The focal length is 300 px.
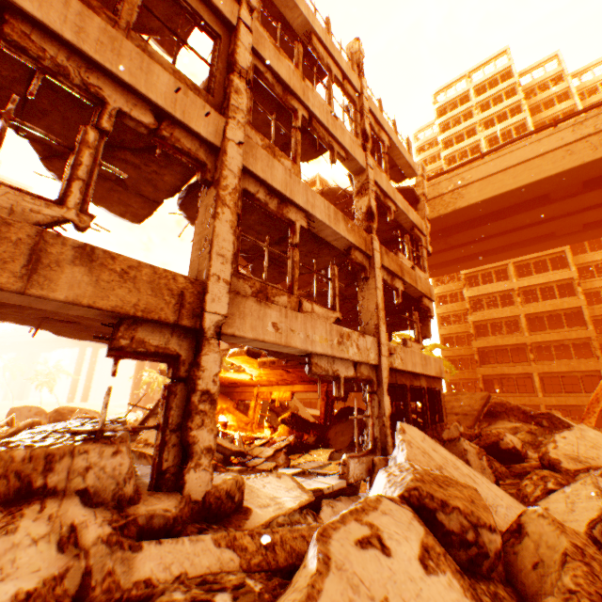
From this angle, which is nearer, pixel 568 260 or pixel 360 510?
pixel 360 510

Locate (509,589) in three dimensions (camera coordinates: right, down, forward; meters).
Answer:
(2.13, 2.95, 3.08)

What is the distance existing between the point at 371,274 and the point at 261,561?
6718 millimetres

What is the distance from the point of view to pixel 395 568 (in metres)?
2.65

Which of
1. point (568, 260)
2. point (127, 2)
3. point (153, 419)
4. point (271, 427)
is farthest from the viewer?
point (568, 260)

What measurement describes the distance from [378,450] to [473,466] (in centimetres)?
191

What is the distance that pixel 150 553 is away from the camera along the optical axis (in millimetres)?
2639

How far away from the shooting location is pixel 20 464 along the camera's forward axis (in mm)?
2586

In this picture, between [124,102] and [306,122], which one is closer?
[124,102]

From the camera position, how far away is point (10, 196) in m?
2.87

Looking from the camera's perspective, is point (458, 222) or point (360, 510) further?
point (458, 222)

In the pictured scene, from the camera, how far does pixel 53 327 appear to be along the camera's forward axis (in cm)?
541

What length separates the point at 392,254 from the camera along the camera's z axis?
31.9 ft

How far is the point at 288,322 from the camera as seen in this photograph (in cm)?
532

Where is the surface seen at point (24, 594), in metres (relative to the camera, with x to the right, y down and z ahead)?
(-1.75, 1.86, 1.91)

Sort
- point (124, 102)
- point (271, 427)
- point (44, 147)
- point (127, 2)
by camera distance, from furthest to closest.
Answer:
point (271, 427) → point (44, 147) → point (127, 2) → point (124, 102)

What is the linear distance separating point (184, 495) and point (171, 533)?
40cm

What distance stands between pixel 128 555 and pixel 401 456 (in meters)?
4.20

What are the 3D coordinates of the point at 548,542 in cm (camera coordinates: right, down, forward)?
(267, 260, 324)

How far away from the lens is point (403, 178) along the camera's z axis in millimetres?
14555

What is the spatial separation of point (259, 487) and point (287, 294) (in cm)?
321

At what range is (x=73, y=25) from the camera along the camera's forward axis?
3539 mm

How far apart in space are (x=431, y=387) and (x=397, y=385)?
8.48ft
